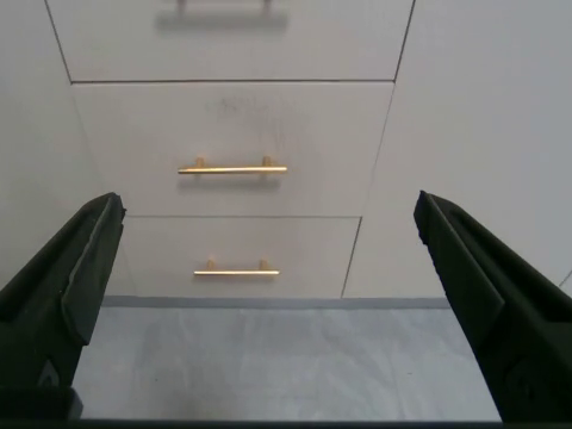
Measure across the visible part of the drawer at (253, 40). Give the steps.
Real size ≈ 37.5 cm
Edges: (60, 40), (402, 40)
Apparent size = 402 - 60 = 342 px
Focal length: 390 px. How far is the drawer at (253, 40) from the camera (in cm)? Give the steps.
Depth = focal length * real size / apparent size = 390 * 37.5 / 342 = 42.8 cm
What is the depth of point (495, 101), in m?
0.457
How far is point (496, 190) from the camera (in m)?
0.548
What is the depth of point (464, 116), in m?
0.472
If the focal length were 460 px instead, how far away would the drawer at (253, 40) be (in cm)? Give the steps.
Depth = focal length * real size / apparent size = 460 * 37.5 / 342 = 50.4 cm
